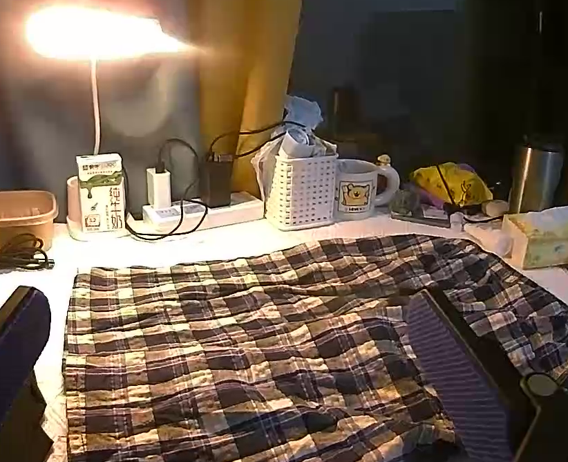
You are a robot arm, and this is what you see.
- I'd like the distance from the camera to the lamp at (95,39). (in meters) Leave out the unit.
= 0.439
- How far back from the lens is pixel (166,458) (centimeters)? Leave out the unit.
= 24.2
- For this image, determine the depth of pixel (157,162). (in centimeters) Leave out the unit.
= 62.5
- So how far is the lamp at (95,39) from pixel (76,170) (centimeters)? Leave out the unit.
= 22.3
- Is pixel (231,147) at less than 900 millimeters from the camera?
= Yes.
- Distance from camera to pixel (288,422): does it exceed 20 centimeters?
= Yes.
